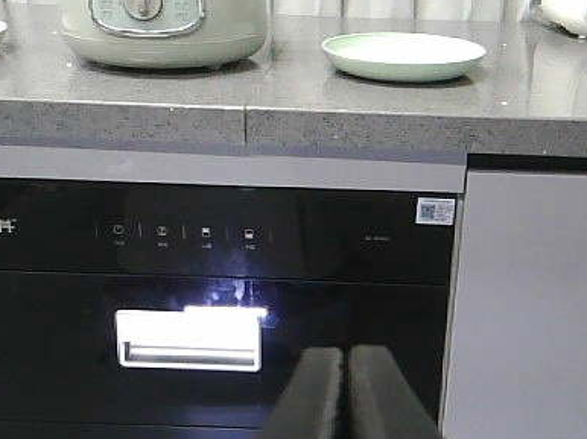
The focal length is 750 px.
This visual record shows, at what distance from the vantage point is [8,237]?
85.4 cm

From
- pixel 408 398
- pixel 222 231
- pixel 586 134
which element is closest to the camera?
pixel 408 398

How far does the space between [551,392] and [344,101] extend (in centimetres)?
42.1

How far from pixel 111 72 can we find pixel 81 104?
0.130 m

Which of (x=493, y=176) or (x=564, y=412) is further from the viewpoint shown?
(x=564, y=412)

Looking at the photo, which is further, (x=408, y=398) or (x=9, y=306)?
(x=9, y=306)

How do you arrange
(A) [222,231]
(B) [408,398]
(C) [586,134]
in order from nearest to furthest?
(B) [408,398], (C) [586,134], (A) [222,231]

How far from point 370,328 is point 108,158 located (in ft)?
1.124

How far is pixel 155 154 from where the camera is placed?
796mm

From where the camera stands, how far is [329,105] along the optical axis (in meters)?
0.770

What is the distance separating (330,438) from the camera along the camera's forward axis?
89 mm

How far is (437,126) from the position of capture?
0.745 metres

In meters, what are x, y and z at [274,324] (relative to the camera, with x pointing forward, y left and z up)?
(0.870, 0.022, -0.121)

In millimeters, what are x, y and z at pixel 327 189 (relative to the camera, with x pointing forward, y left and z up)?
(796, -36, 32)

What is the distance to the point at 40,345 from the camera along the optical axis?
0.909 metres

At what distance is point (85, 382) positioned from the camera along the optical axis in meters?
0.925

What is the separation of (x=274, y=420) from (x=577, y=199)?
743 mm

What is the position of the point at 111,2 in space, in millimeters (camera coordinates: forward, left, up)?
(828, 194, 234)

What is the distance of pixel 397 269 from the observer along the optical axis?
2.714 ft

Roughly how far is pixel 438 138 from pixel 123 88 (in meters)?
0.337

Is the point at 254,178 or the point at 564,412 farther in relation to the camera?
the point at 564,412

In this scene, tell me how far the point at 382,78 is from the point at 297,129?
5.70 inches

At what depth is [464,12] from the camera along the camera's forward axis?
1317mm
